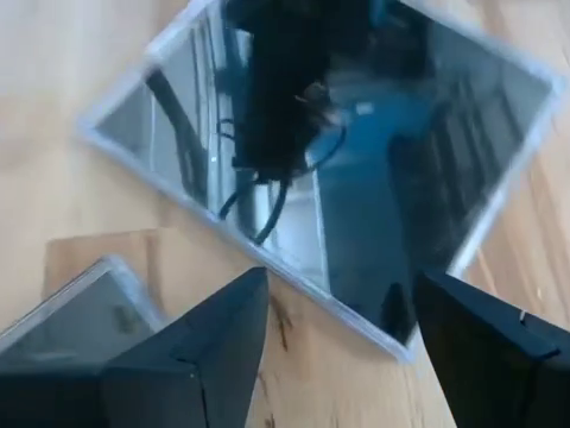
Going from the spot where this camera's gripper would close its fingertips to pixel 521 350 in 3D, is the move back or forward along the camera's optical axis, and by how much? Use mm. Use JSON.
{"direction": "back", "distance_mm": 50}

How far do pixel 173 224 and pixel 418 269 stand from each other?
0.291 feet

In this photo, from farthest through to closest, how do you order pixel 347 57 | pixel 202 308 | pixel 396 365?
pixel 347 57 > pixel 396 365 > pixel 202 308

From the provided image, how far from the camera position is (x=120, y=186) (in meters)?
0.149

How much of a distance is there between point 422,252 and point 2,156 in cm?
16.4

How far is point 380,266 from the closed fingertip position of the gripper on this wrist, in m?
0.029

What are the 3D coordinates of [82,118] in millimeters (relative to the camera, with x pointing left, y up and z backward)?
(82, 39, -159)

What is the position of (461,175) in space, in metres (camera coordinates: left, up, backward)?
(-0.067, 0.015, -0.141)

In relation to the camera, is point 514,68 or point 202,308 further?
point 514,68

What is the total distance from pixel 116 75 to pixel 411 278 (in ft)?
0.472

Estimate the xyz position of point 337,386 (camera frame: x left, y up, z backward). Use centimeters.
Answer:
(-1.7, -5.6, -12.3)

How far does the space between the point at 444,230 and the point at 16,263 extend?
0.154 m

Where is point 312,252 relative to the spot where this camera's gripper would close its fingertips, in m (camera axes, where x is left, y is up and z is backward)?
(0.007, 0.005, -0.026)

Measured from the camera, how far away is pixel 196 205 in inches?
5.64

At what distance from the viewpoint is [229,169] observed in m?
0.146

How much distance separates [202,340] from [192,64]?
0.130 meters

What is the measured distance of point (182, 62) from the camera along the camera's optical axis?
0.538 ft

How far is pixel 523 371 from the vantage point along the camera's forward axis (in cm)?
5.8

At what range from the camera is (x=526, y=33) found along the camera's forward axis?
16.3cm

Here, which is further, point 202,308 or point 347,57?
point 347,57

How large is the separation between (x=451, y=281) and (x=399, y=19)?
0.127 metres

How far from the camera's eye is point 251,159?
147mm

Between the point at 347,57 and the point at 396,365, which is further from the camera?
the point at 347,57

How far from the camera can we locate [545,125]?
5.83 inches

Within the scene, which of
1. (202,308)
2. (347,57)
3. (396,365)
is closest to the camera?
(202,308)

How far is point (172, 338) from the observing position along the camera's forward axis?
0.067 meters

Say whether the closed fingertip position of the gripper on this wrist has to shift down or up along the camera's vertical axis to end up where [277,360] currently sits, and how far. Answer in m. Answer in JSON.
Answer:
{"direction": "down", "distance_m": 0.029}
